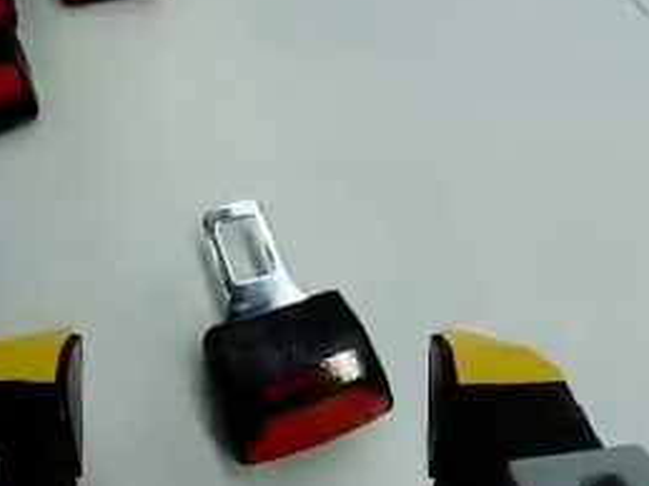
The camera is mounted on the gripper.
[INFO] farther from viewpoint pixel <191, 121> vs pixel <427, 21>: Pixel <427, 21>
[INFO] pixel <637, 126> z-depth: 28.4 cm
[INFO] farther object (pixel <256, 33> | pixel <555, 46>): Pixel <555, 46>
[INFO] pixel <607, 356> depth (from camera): 21.1 cm
